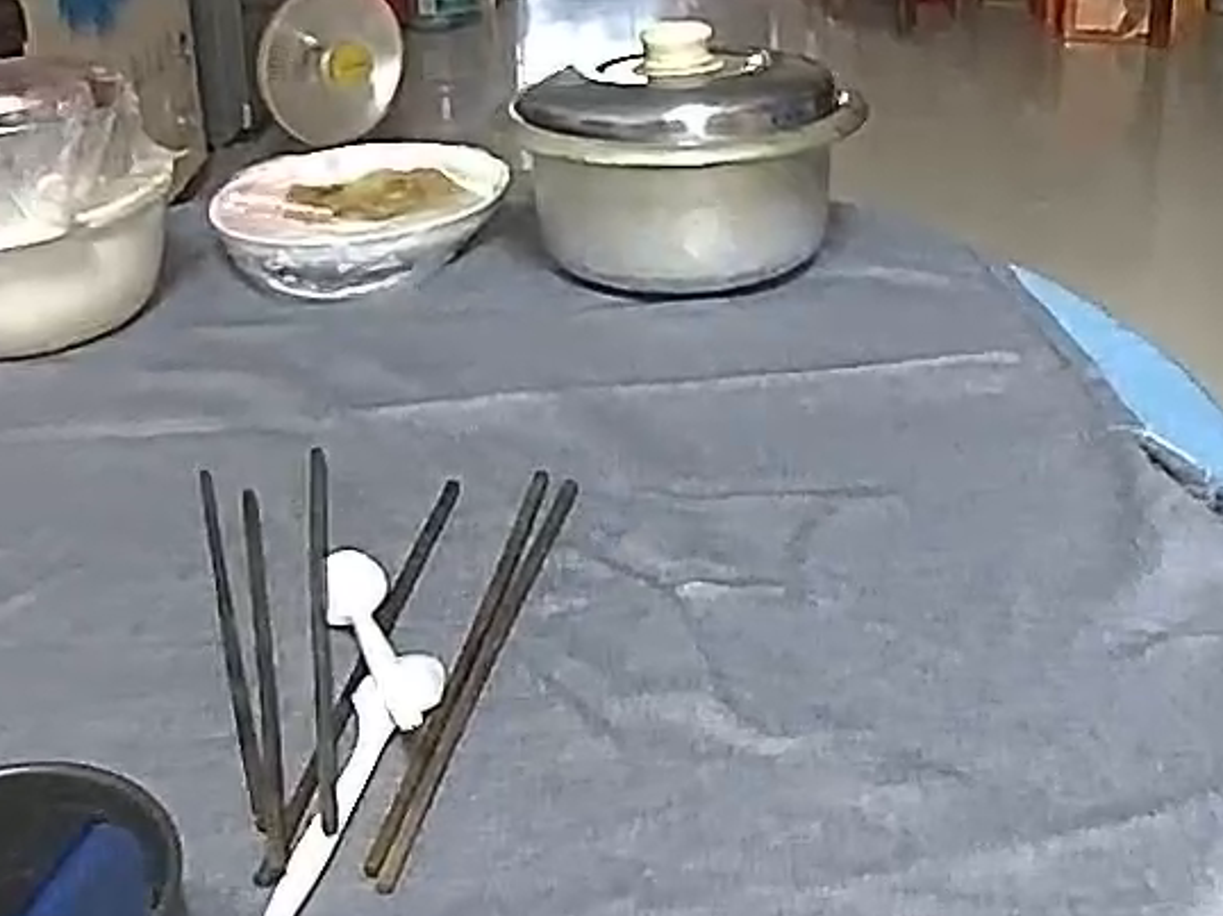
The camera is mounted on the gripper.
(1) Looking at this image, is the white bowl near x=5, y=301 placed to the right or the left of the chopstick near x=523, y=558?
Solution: Left
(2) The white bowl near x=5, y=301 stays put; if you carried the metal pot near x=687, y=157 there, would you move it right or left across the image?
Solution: Left
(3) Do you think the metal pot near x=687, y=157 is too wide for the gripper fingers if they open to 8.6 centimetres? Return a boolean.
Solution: True
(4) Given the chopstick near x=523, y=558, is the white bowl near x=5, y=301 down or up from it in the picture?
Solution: Up
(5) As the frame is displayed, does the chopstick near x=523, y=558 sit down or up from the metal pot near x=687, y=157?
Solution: Down
